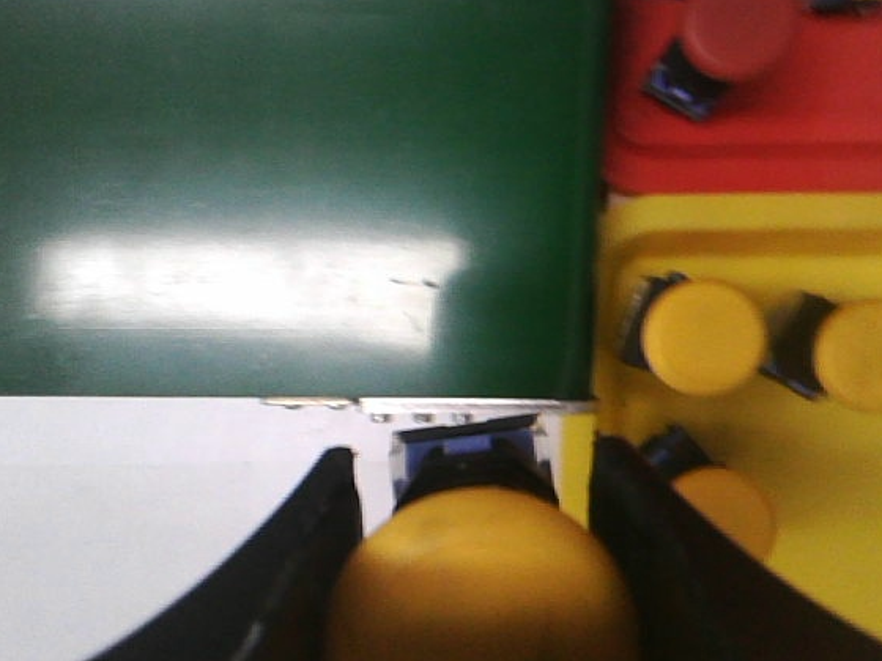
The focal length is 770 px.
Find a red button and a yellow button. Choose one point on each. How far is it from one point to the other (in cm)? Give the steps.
Red button: pixel (737, 27), depth ~ 25.0 cm
Yellow button: pixel (703, 334), depth ~ 24.8 cm
Offset in the image plane ~ 9.9 cm
Depth offset = 25.0 - 24.8 = 0.2 cm
Total distance = sqrt(offset in the image plane**2 + depth offset**2) = sqrt(9.9**2 + 0.2**2) = 9.9 cm
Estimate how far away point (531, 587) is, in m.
0.083
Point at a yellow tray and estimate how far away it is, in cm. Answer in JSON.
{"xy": [874, 491], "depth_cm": 32.3}
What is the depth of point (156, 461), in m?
0.336
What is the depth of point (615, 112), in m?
0.316
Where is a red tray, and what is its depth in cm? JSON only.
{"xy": [868, 106], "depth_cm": 32.3}
